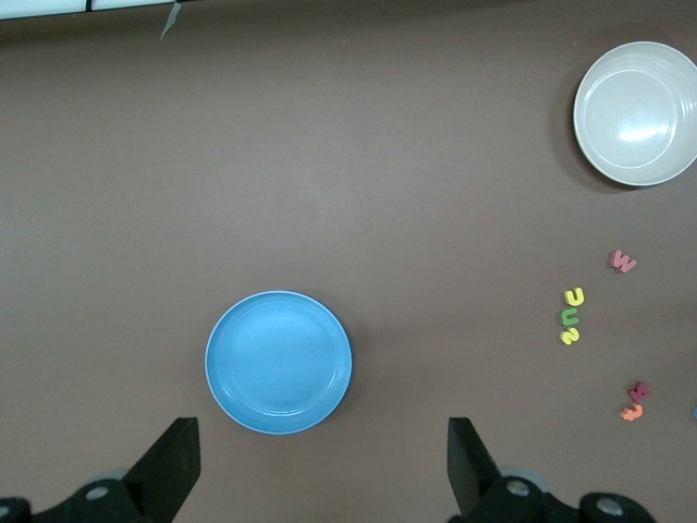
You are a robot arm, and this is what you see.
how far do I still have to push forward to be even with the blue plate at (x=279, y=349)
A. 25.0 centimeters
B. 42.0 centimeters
B. 42.0 centimeters
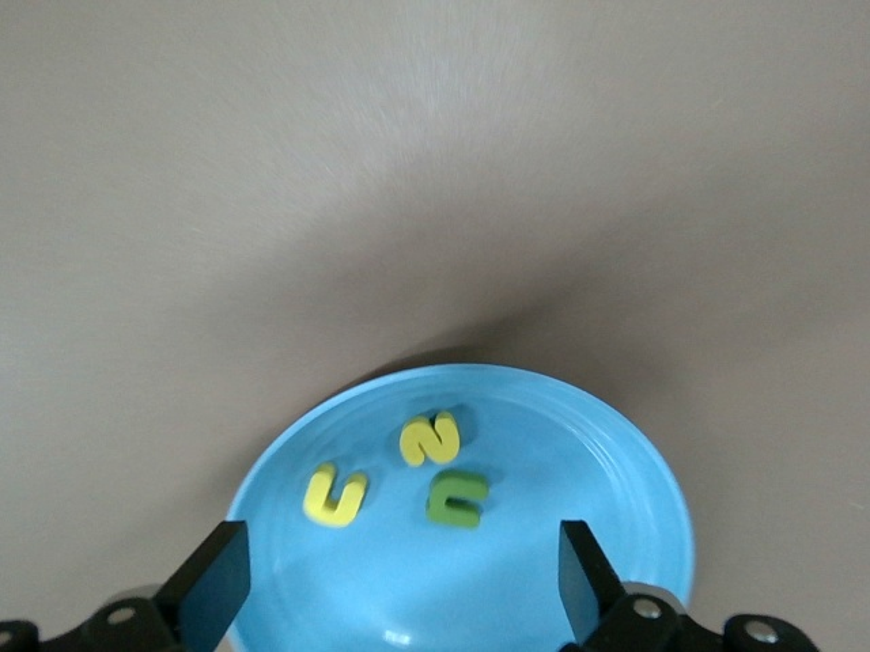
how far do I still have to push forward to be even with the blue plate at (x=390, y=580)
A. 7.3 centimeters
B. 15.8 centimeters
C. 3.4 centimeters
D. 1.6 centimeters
A. 7.3 centimeters
